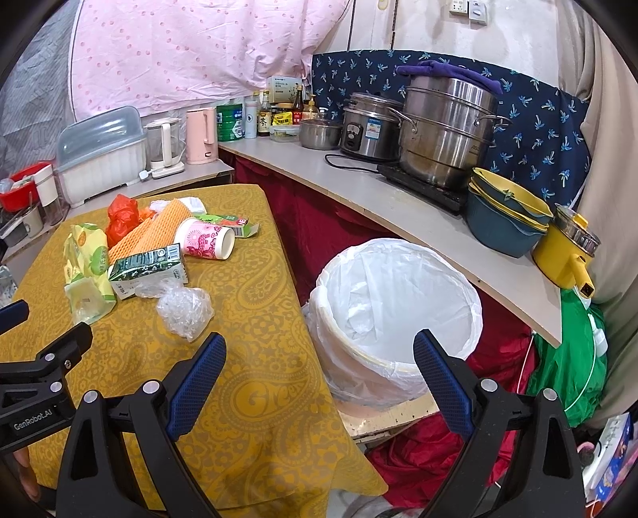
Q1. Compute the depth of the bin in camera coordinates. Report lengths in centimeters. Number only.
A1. 47.9

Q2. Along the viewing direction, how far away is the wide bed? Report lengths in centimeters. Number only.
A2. not in view

